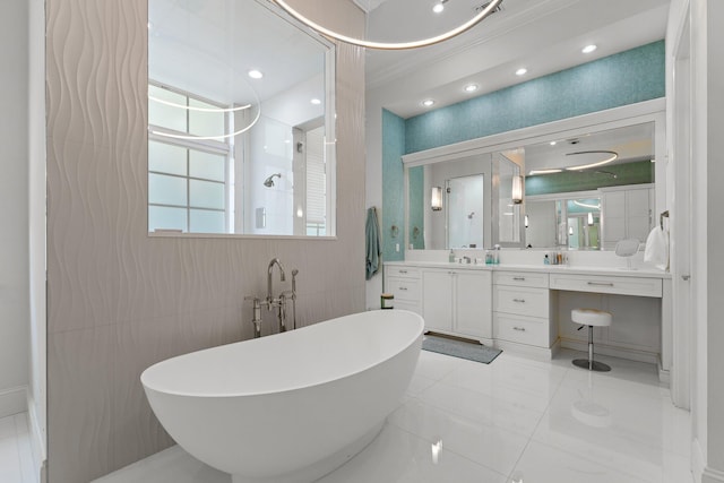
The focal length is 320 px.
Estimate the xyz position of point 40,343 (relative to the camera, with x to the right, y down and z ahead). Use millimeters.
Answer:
(-1554, 491, 1555)

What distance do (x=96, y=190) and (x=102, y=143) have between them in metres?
0.23

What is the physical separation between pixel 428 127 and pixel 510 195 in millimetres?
1538

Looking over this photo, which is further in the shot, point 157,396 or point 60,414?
point 60,414

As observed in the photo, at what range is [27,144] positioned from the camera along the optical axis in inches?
83.0

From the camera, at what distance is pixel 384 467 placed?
155 cm

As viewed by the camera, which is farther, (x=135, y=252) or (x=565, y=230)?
(x=565, y=230)

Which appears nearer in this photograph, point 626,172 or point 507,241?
point 626,172

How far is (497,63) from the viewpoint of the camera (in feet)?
10.7

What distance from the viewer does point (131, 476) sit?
150 cm

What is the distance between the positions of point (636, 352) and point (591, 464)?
2011 millimetres

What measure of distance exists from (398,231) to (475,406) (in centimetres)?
272

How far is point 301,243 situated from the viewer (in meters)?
2.41

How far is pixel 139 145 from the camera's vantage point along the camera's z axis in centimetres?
164

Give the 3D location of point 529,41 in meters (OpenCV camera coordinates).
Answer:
(1.59, -1.90, 3.06)

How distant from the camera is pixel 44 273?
4.62 ft

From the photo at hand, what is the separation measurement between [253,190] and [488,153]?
2.81 metres

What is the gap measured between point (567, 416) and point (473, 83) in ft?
11.0

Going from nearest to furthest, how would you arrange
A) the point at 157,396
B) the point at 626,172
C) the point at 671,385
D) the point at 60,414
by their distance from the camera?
the point at 157,396, the point at 60,414, the point at 671,385, the point at 626,172

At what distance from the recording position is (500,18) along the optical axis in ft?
10.1

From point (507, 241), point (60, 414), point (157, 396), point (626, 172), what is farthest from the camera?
point (507, 241)

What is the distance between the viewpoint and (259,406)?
3.66 ft

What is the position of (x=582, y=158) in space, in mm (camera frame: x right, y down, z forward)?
(2256, -847, 3303)
